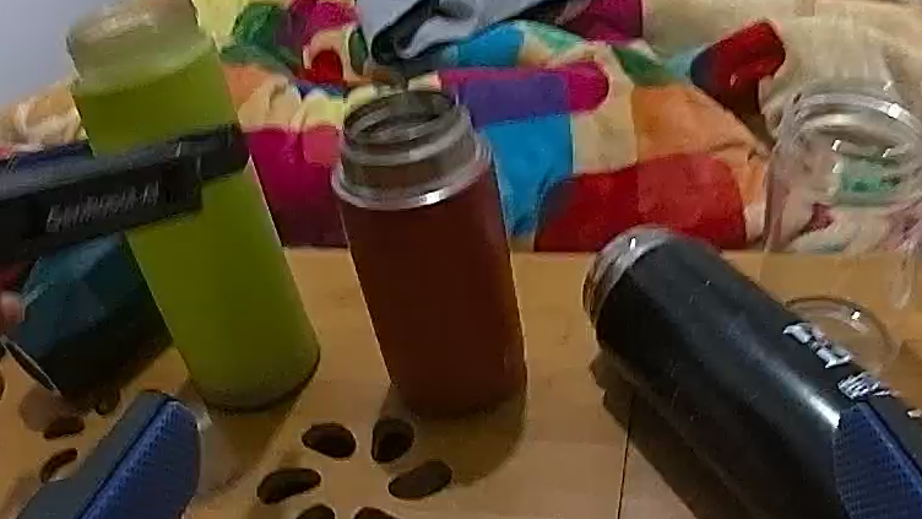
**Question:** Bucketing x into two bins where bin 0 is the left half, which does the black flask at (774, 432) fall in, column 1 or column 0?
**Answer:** column 1

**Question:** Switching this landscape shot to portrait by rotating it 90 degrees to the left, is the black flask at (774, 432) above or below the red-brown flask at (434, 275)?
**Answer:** above

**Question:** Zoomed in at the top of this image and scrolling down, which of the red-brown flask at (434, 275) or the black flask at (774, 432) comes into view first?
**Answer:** the red-brown flask

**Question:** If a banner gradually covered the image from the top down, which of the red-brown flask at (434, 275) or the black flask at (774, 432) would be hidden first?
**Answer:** the red-brown flask

